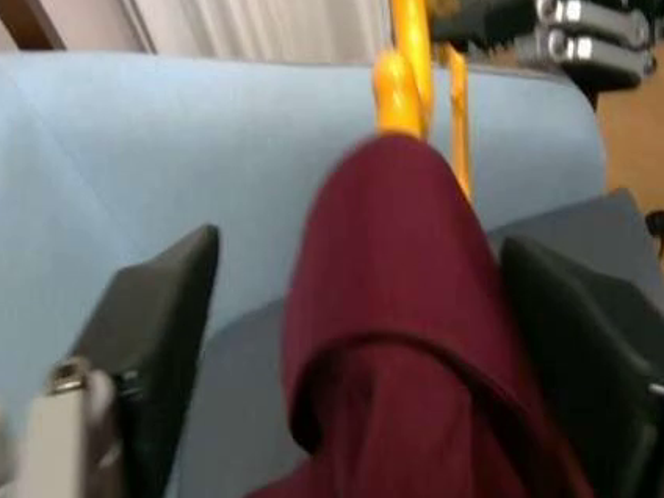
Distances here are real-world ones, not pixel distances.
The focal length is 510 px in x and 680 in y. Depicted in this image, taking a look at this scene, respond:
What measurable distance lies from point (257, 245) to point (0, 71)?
0.354 m

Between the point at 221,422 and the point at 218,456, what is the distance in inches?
1.56

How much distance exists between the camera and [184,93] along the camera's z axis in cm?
61.5

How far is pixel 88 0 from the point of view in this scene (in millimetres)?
1026

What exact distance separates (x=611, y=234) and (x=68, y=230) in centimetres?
66.3

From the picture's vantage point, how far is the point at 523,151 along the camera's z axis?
2.026ft

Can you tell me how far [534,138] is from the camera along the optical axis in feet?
2.009

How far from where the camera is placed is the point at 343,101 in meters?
0.612

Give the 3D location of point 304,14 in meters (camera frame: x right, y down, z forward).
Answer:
(-0.059, -0.378, 1.100)

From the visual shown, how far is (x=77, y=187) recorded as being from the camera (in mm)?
636

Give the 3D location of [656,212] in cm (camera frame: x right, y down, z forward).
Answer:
(69.0, -5.8, 109.3)

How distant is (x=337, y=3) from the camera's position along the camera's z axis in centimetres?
108.8

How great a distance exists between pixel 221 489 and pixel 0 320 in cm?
33.0

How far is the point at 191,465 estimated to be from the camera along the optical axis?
713mm

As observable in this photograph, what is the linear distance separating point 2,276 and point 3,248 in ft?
0.081

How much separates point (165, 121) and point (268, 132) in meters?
0.129

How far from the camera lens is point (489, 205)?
65.8cm

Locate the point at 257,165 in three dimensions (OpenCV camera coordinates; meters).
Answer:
(-0.093, -0.079, 0.638)
